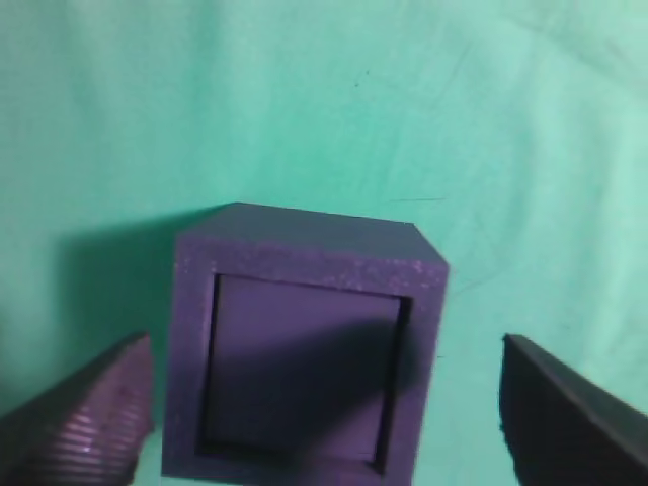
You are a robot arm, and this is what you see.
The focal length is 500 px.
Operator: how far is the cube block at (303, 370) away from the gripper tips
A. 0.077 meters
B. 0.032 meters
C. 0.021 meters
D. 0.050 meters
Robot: D
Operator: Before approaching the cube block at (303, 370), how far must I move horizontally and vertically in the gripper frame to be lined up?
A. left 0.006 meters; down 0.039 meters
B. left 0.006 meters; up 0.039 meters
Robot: A
